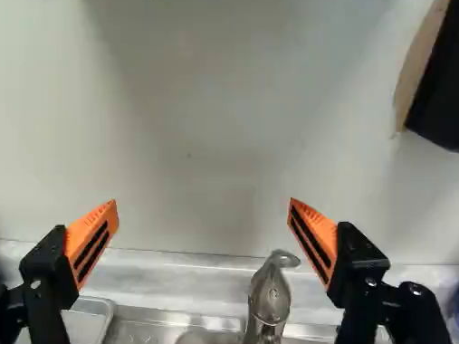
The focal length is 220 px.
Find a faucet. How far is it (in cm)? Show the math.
Position in the image: (270, 295)
Endpoints: (249, 305), (289, 310)
Span in pixels = √((289 − 249)² + (310 − 305)²) = 40 px
Physical span ≈ 4.3 cm
Depth = focal length × physical span / span in pixels = 220 × 4.3 / 40 = 23.6 cm
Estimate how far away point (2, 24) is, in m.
0.232
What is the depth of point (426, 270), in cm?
34.1
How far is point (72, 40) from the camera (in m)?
0.233
